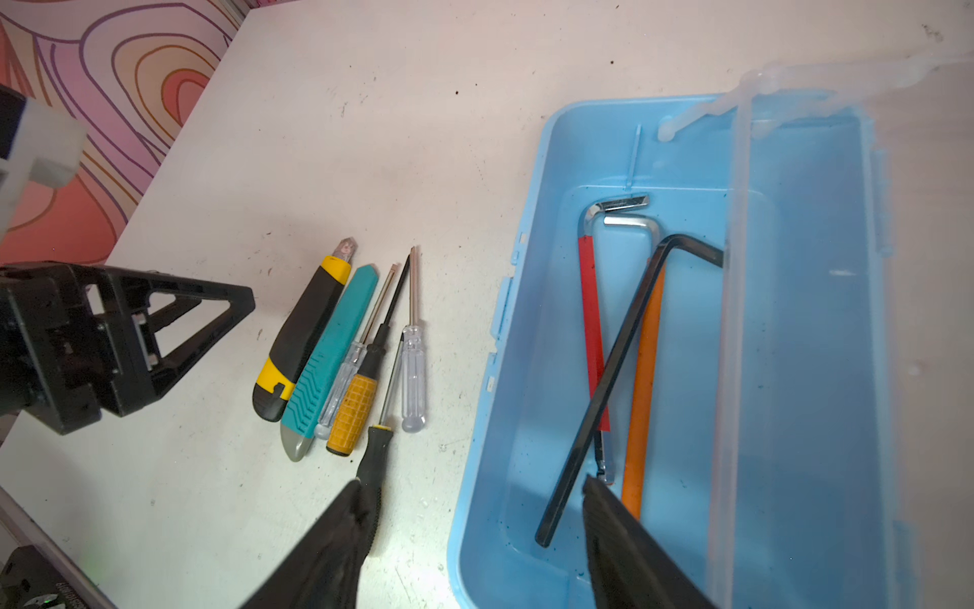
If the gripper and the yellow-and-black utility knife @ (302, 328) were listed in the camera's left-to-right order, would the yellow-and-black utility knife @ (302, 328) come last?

no

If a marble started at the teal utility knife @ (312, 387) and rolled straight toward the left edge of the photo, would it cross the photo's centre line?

no

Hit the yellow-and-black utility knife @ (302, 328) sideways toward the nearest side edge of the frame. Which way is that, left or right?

left

